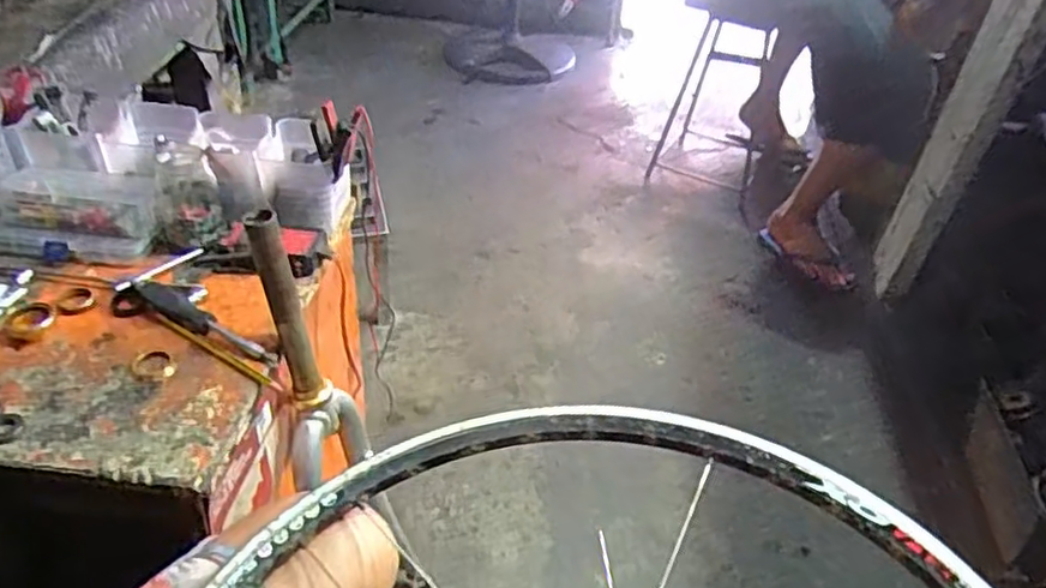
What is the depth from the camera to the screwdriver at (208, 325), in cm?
77.7
